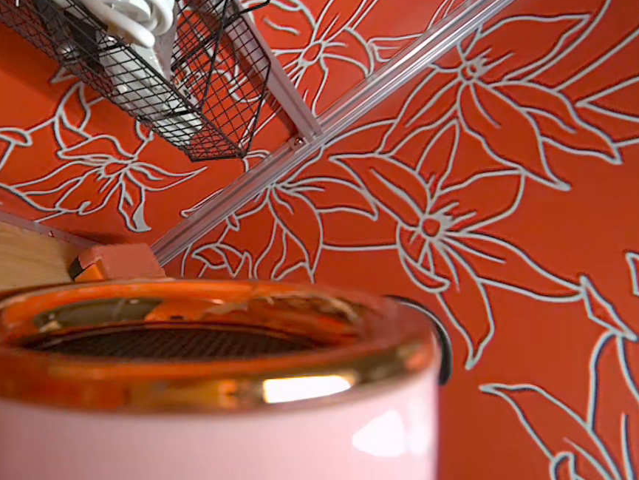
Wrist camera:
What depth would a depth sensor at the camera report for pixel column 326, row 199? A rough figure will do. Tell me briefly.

In camera coordinates, pixel column 326, row 199 has a depth of 92 centimetres.

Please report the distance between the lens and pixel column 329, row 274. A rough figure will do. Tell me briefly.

The range from the camera to pixel column 329, row 274 is 89 centimetres.

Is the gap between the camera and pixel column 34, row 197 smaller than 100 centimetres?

Yes

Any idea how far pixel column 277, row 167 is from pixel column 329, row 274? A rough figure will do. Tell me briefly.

Taking depth into account, pixel column 277, row 167 and pixel column 329, row 274 are 21 centimetres apart.

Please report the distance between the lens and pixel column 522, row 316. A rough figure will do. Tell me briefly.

Along the camera's viewing axis, pixel column 522, row 316 is 82 centimetres out.

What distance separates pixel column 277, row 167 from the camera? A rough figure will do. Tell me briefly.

Pixel column 277, row 167 appears at a camera distance of 94 centimetres.

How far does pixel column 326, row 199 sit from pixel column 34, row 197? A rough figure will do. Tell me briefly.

The straight-line distance between pixel column 34, row 197 and pixel column 326, row 199 is 50 centimetres.

